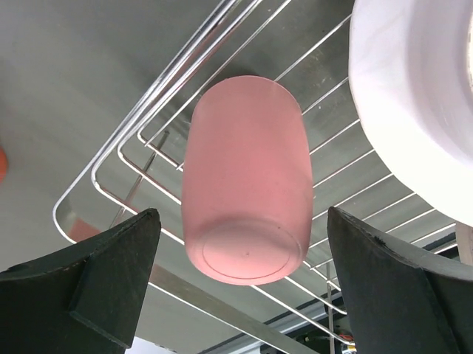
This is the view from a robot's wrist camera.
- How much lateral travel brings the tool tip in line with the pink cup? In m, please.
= 0.002 to the right
